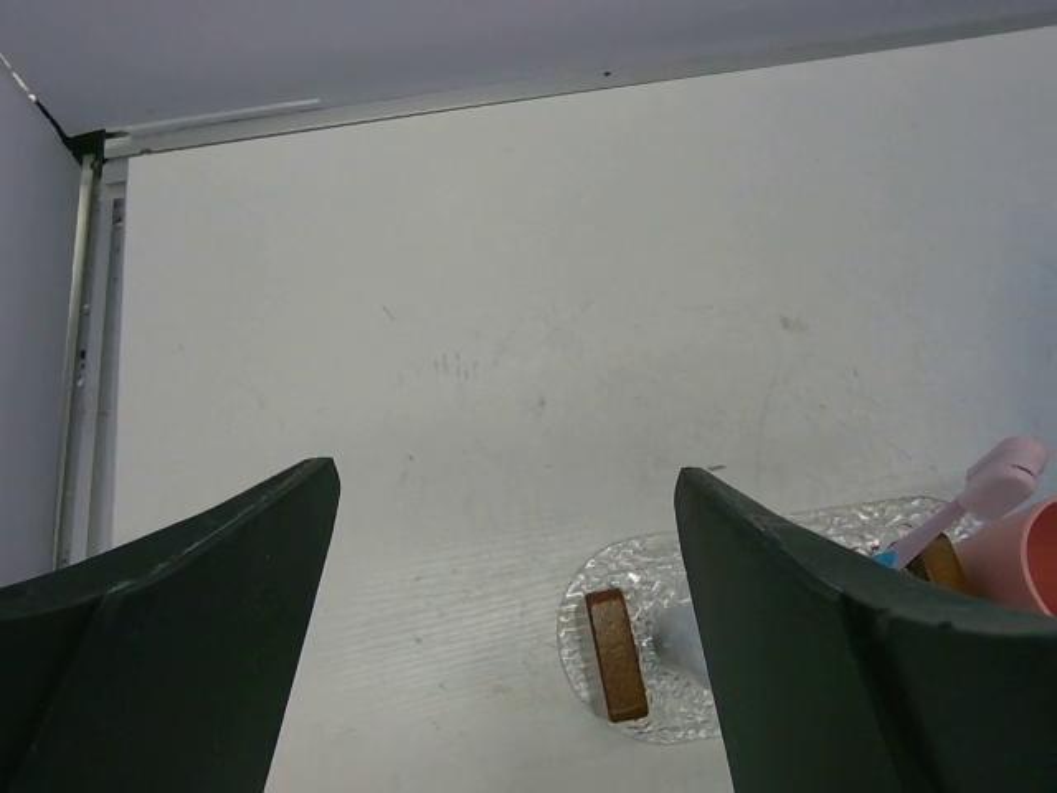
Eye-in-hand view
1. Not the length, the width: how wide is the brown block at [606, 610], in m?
about 0.019 m
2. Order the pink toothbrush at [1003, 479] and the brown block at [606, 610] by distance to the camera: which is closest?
the pink toothbrush
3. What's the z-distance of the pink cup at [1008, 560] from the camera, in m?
about 0.308 m
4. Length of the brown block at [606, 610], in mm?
about 58 mm
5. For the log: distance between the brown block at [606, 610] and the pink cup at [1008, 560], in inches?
about 7.6 in
